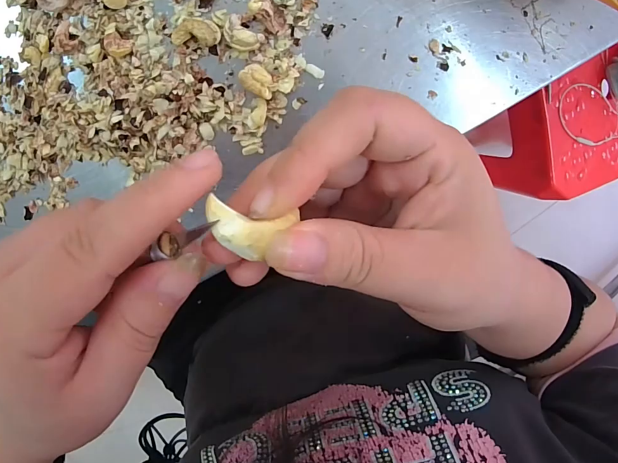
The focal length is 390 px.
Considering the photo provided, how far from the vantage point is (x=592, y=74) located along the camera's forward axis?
1.308 feet

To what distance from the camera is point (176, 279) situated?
0.341ft

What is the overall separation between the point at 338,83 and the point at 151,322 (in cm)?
15.1

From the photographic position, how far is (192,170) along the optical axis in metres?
0.10

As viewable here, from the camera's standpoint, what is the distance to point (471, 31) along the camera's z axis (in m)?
0.19

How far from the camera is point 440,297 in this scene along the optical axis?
0.371ft

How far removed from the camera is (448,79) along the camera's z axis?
198 mm

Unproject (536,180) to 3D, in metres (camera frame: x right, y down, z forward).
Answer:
(0.324, -0.068, 0.484)

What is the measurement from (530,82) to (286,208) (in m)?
0.20

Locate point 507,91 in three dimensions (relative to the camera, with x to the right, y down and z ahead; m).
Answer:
(0.120, -0.082, 0.202)

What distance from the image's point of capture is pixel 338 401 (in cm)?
22.5

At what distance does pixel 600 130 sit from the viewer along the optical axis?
43.1 centimetres

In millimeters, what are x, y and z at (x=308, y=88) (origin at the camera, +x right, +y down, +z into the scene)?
(0, -75, 195)

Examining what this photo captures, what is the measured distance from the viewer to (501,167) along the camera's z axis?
54.4 cm

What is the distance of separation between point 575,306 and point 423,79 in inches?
6.40

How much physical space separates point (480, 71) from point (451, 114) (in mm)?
33
